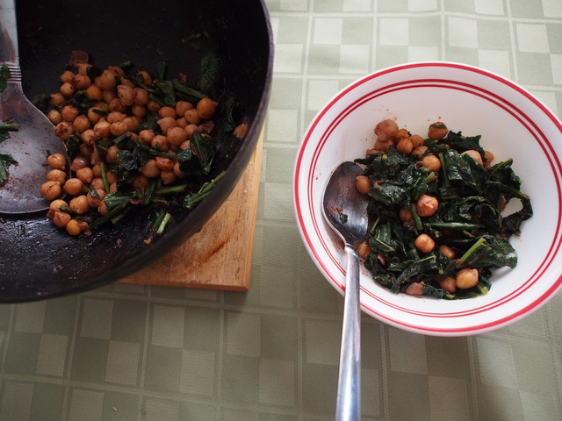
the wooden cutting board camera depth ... 0.389 meters.
